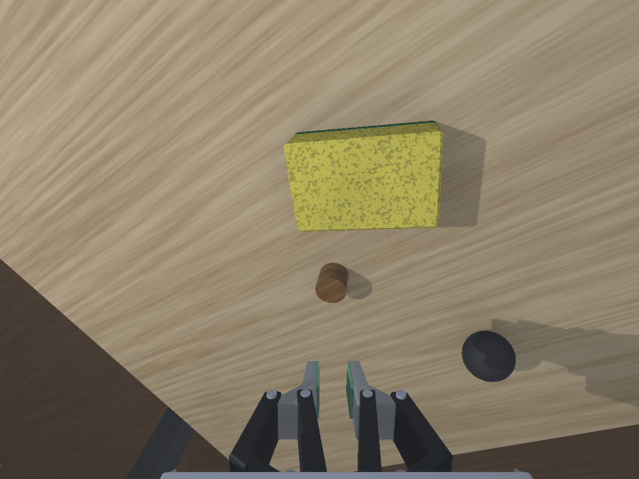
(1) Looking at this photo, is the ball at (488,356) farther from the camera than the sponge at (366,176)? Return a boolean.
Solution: true
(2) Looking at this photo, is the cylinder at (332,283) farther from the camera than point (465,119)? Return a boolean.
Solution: true
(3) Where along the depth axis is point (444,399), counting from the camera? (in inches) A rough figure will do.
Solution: 15 inches
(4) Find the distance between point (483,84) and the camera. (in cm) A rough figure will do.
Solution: 22 centimeters
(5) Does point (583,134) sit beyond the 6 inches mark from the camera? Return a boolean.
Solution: true
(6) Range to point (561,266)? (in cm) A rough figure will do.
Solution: 27 centimeters
